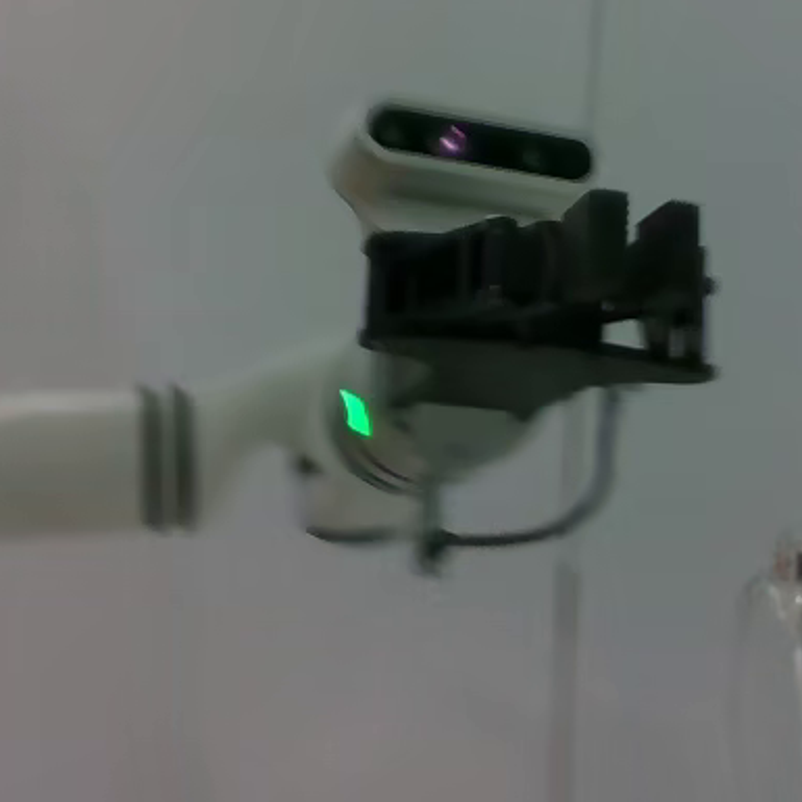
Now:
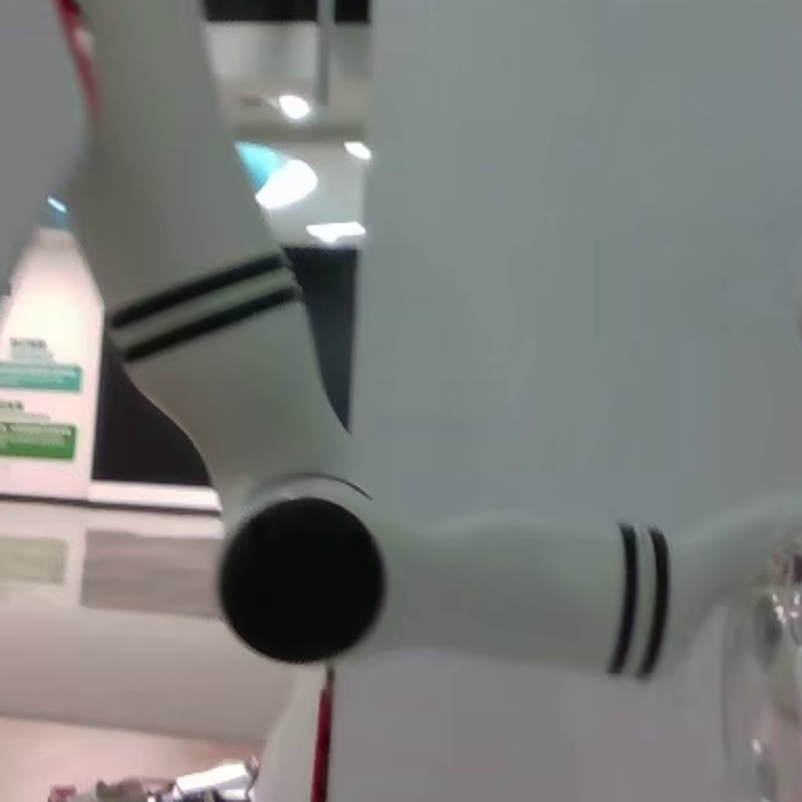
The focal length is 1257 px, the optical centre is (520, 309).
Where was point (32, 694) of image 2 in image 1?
out of view
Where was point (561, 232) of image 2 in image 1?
[196, 98]
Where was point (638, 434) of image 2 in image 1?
[273, 303]
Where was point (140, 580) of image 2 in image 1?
out of view
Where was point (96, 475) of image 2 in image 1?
out of view
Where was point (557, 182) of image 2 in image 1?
[191, 45]
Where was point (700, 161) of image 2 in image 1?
[339, 35]
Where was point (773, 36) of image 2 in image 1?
out of view
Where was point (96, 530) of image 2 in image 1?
out of view
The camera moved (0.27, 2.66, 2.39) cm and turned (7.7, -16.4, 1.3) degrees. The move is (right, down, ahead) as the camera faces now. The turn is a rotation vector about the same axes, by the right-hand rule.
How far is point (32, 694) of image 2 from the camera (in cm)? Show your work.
In image 1: out of view, so can't triangulate
Depth ≈ 320.8 cm
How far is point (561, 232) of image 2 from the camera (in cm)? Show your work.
In image 1: (196, 98)
Lens distortion: small
With the camera's turn undone = (196, 98) rotated by (-7.7, 16.4, -1.3) degrees = (562, 277)
Parallax in y = 277 − 232 = 45 px
Pixels from centre = 277 − 309 = -32 px
Depth = (focal length × move down − pixels from centre × move ahead) / parallax = (1257 × 2.66 − (-32) × 2.39) / 45 = (3343.62 − (-76.48)) / 45 = 3420.1 / 45 = 76.0 cm
